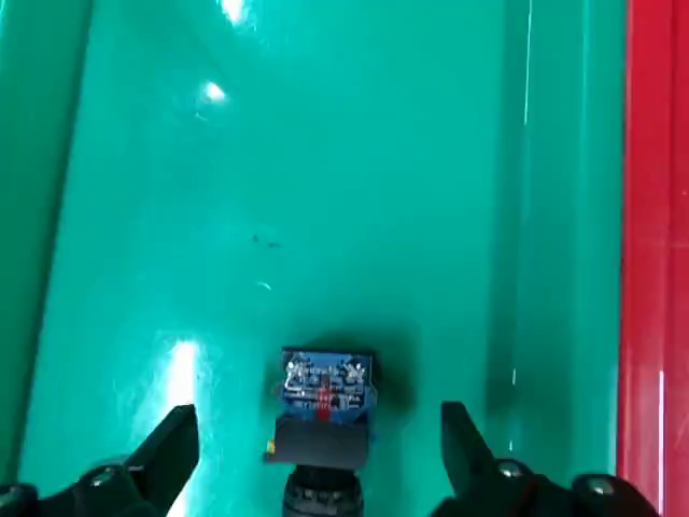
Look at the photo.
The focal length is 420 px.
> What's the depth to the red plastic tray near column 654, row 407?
13.1 cm
